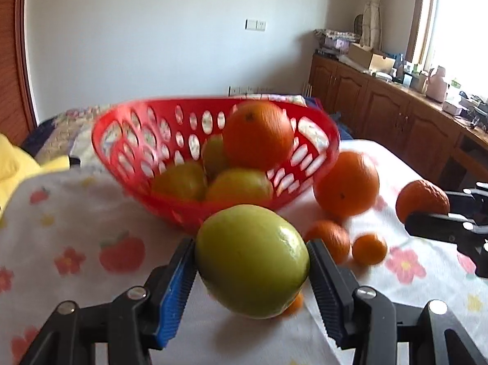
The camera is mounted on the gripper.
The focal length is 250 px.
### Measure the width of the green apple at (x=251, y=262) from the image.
2.0 inches.

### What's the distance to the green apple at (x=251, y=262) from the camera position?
3.7 inches.

